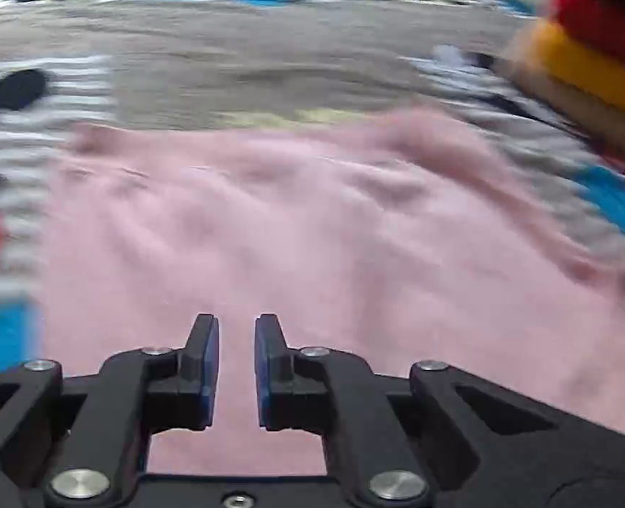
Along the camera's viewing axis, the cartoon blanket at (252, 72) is 44.0 cm out.
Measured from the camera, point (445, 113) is 45.6 cm away.
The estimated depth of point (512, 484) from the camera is 6.5 cm.
